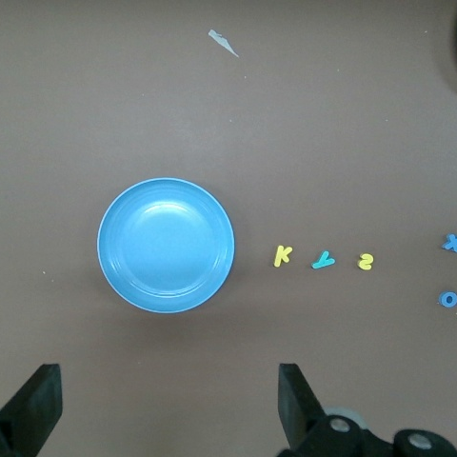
gripper to the blue plate at pixel (165, 232): go left or go right? Return JSON. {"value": "left"}
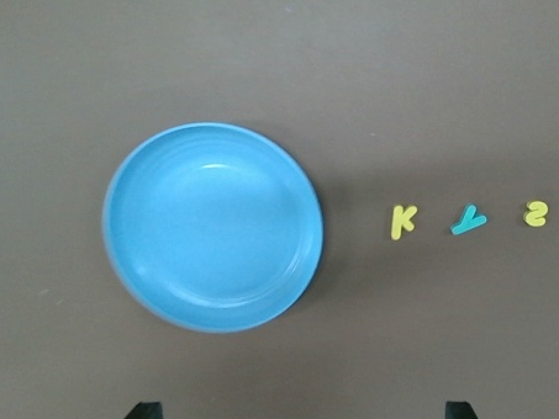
gripper to the blue plate at pixel (212, 223): go left or go right? Return JSON. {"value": "left"}
